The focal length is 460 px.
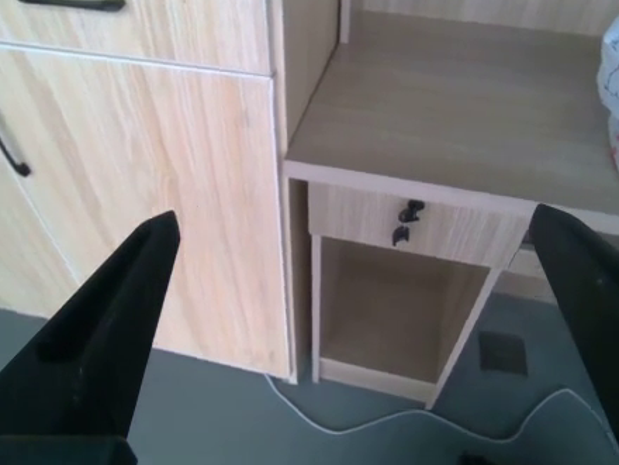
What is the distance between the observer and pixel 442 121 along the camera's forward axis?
64.6 centimetres

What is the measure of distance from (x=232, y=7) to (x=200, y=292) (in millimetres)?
530

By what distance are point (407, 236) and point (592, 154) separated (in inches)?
10.36

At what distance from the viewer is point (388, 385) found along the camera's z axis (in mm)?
1040

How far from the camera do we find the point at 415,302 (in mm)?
1105

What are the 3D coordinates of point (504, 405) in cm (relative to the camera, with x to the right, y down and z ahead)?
(45.4, 40.3, 105.7)

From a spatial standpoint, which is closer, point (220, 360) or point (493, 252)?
point (493, 252)

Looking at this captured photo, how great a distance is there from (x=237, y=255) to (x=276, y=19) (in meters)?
0.385

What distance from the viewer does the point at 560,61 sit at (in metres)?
0.756

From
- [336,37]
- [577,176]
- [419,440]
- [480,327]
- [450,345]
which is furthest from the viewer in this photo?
[480,327]

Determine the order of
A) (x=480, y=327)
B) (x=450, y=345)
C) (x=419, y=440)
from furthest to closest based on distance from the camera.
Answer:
1. (x=480, y=327)
2. (x=419, y=440)
3. (x=450, y=345)

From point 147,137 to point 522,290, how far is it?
3.347ft

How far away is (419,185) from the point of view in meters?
0.564

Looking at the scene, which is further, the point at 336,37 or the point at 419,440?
the point at 419,440

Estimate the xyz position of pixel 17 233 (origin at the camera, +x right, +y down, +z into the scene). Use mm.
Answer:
(-545, 2, 856)

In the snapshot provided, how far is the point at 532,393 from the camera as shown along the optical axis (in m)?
1.072

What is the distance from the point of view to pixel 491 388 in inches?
42.52

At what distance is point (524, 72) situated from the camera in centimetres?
73.3

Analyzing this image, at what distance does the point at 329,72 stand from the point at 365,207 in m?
0.243

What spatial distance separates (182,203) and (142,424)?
2.031 feet

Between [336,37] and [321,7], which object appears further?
[336,37]

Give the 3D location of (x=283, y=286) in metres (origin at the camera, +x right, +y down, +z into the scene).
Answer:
(-0.044, 0.095, 0.784)

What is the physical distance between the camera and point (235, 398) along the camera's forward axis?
3.520 ft
